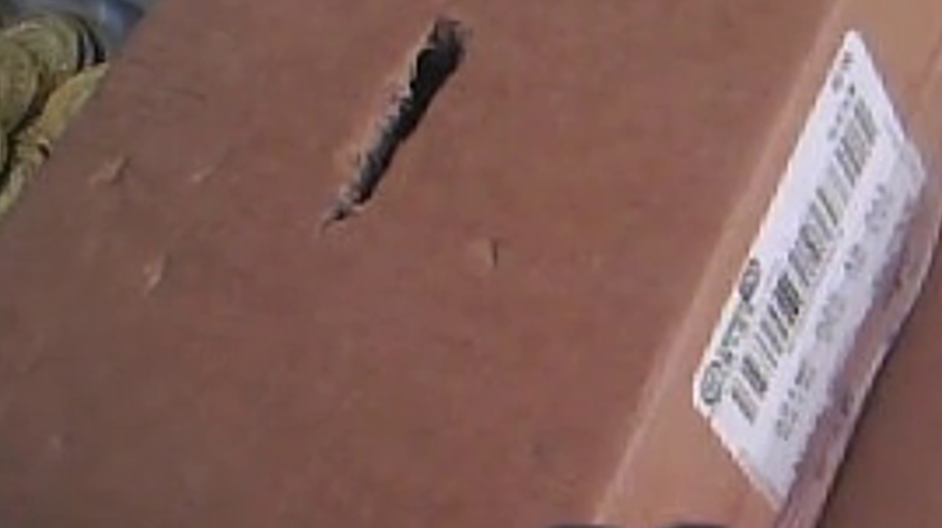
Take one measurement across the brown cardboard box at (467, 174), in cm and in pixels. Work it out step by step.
True size: about 15.5 cm
Edges: (139, 35), (880, 349)
Size in the image = sqrt((880 - 139)^2 + (349 - 35)^2) = 805 px
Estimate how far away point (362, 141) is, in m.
0.305
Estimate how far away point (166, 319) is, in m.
0.294
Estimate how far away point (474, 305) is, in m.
0.280
